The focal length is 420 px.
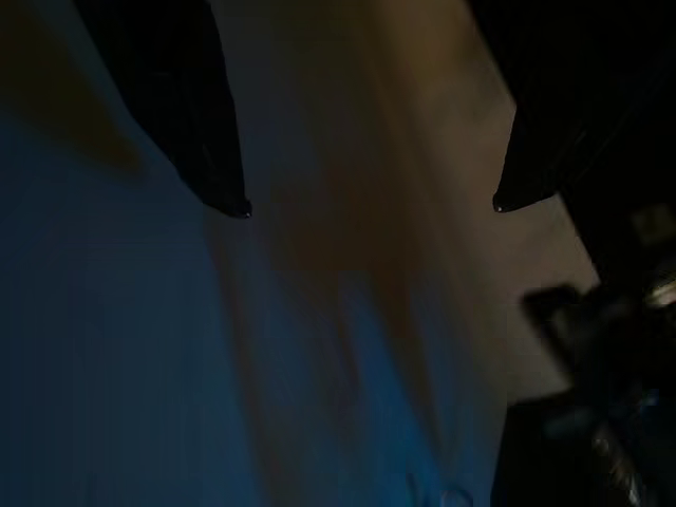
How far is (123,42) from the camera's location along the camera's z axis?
63 millimetres

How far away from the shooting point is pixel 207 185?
90 mm

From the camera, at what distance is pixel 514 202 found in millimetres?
102

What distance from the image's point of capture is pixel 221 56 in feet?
0.260

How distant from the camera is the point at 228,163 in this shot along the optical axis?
3.60 inches
